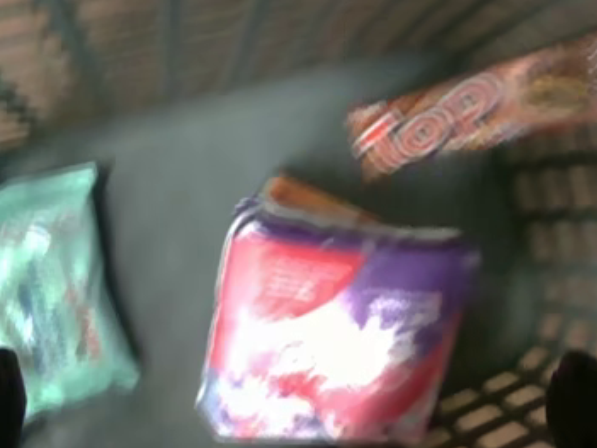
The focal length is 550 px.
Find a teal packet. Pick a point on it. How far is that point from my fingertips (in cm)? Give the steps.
Where the fingertips would meet: pixel (277, 381), depth ≈ 9.5 cm
Teal packet: pixel (16, 227), depth ≈ 31.9 cm
Ahead = object depth − fingertip depth = 31.9 − 9.5 = 22.4 cm
Right of the fingertips ≈ -15.4 cm
Down from the fingertips ≈ -0.9 cm
Straight-line distance = √(ahead² + right² + down²) = √(22.4² + (-15.4)² + (-0.9)²) = 27.2 cm
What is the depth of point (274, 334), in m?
0.28
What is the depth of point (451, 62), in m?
0.37
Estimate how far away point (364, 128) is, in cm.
35.7
